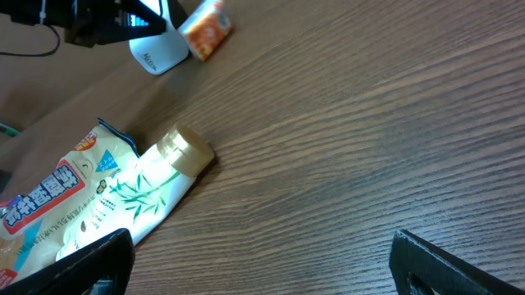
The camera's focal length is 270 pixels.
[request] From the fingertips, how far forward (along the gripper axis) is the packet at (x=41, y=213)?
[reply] 15.6 centimeters
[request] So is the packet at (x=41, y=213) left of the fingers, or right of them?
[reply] left
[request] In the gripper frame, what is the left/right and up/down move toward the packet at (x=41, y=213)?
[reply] 23.8 centimeters left, 11.4 centimeters down
